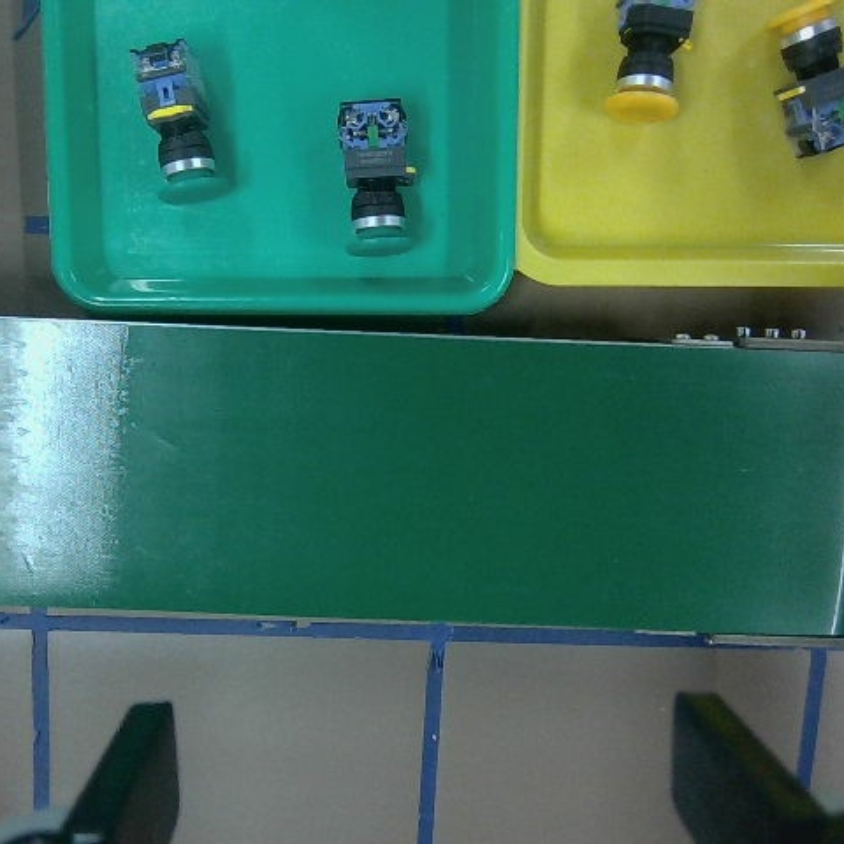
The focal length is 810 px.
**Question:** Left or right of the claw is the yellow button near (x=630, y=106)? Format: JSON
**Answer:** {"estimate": "right"}

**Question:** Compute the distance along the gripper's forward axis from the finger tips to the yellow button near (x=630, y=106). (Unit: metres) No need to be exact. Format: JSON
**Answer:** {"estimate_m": 0.30}

